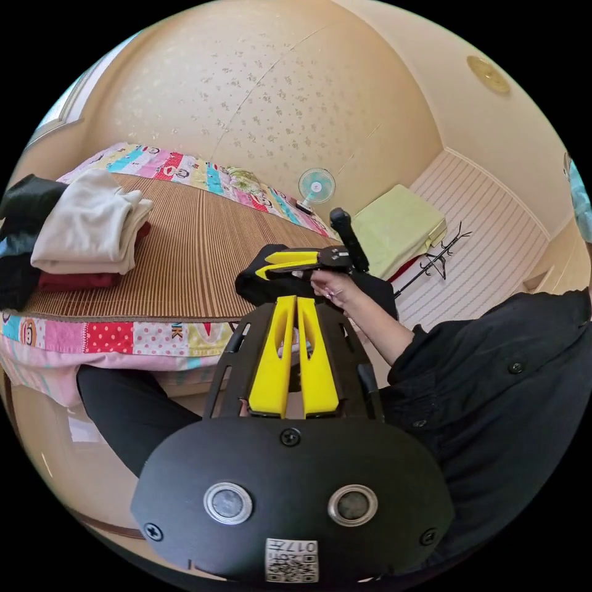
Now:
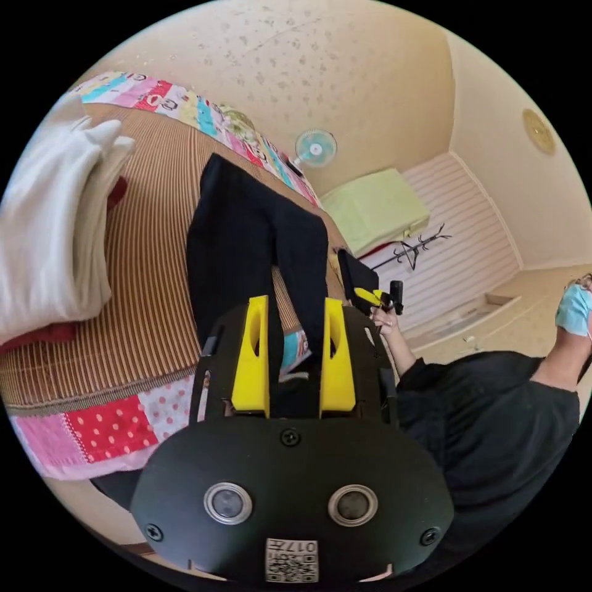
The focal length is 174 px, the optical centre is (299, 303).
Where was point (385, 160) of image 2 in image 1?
[388, 180]
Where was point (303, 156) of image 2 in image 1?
[308, 196]
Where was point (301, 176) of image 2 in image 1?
[311, 214]
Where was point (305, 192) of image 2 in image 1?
[314, 226]
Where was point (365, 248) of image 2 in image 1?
[390, 270]
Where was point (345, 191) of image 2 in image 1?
[359, 220]
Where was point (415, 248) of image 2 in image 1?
[441, 255]
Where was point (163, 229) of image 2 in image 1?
[177, 249]
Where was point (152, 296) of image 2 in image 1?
[163, 280]
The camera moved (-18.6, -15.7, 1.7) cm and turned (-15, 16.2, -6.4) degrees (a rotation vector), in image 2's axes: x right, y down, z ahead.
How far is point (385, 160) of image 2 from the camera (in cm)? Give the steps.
Match in image 1: (388, 180)
Lens distortion: too large to triangulate
Estimated depth ≈ 153.3 cm
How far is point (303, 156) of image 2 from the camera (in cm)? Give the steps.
Match in image 1: (308, 196)
Lens distortion: too large to triangulate
Estimated depth ≈ 108.1 cm
